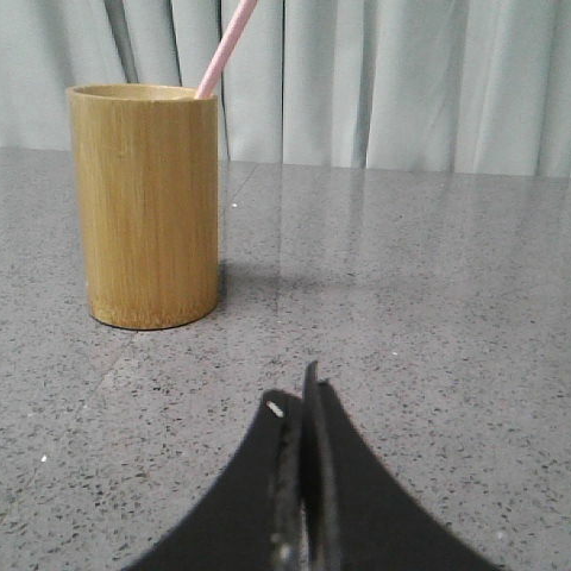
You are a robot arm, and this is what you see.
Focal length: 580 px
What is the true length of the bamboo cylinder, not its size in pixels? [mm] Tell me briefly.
Roughly 150mm.

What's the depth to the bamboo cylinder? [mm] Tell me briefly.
Around 314mm.

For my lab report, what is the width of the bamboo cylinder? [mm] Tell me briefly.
About 77mm across.

